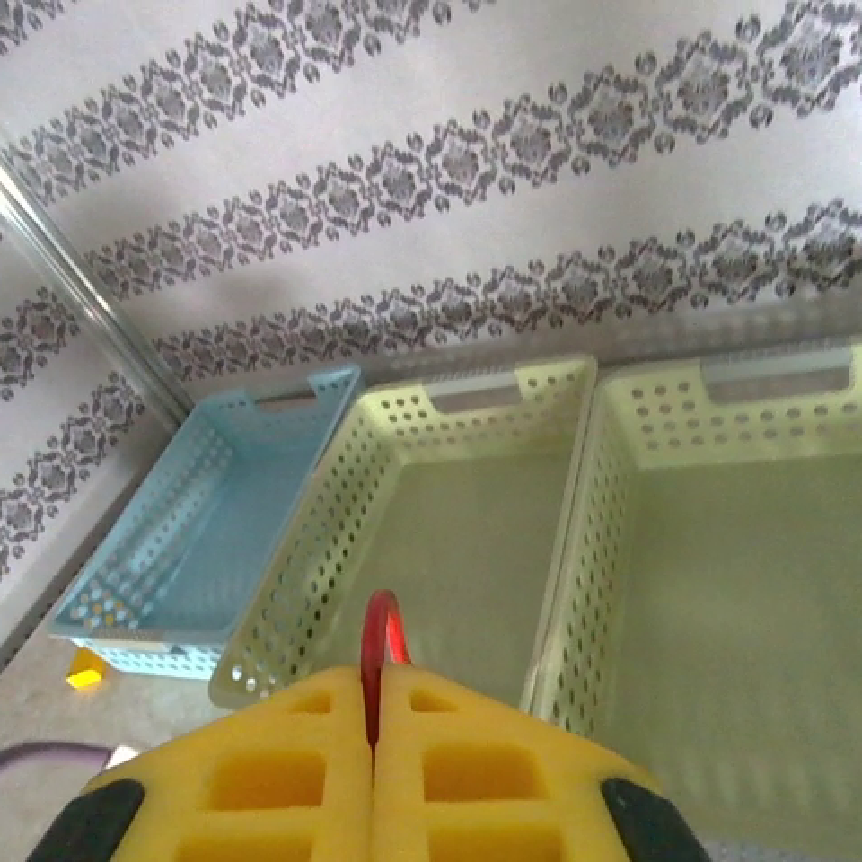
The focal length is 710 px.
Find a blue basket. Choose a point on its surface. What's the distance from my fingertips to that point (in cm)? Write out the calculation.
Where the fingertips would meet: at (366, 705), depth ≈ 9.3 cm
Blue basket: at (155, 602), depth ≈ 66.3 cm
Forward = object depth - fingertip depth = 66.3 - 9.3 = 57.0 cm
Right of the fingertips ≈ -19.4 cm
Down from the fingertips ≈ 11.9 cm
Distance = √(forward² + right² + down²) = √(57.0² + (-19.4)² + 11.9²) = 61.4 cm
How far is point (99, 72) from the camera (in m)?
0.636
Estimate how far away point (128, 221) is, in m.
0.760
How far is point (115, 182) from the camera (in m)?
0.727
